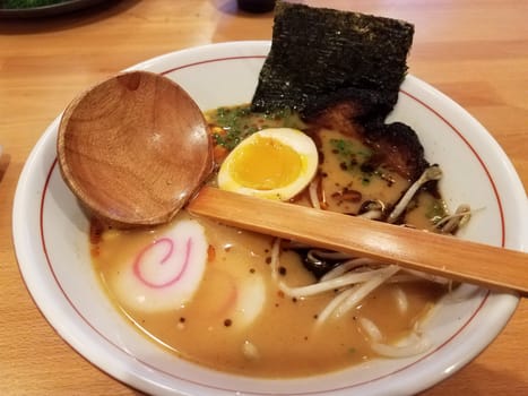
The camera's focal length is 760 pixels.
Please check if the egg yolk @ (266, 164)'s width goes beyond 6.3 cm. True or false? False
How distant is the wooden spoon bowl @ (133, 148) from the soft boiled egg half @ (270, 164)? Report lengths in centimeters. 7.0 cm
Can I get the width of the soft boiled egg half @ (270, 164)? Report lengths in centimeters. 3.5 cm
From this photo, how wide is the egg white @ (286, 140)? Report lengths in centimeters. 3.6 cm
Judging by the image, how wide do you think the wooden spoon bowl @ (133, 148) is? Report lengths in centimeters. 6.8 cm
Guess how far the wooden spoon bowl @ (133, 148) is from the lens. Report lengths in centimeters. 33.9 cm
